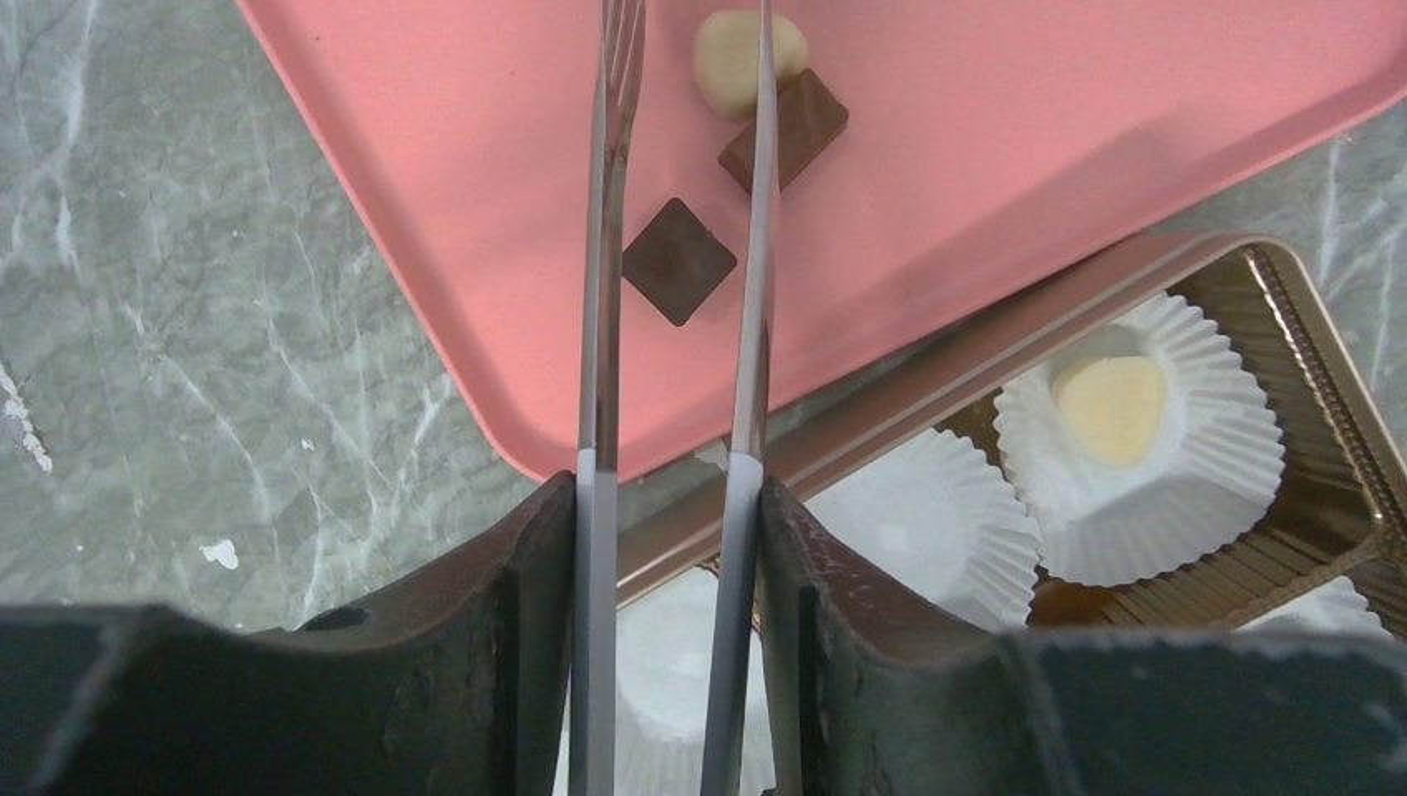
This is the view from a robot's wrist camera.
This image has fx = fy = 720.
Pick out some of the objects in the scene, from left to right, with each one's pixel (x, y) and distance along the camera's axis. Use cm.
1. white paper cup liner: [664, 637], 24.8 cm
2. brown chocolate square: [674, 262], 20.8 cm
3. round cream candy: [725, 45], 19.8 cm
4. brown chocolate square: [810, 116], 20.5 cm
5. white paper cup liner: [931, 513], 22.4 cm
6. pink tray: [986, 150], 21.5 cm
7. white paper cup liner: [1213, 466], 21.8 cm
8. white paper cup liner: [1331, 607], 22.2 cm
9. brown plastic box: [1338, 508], 19.4 cm

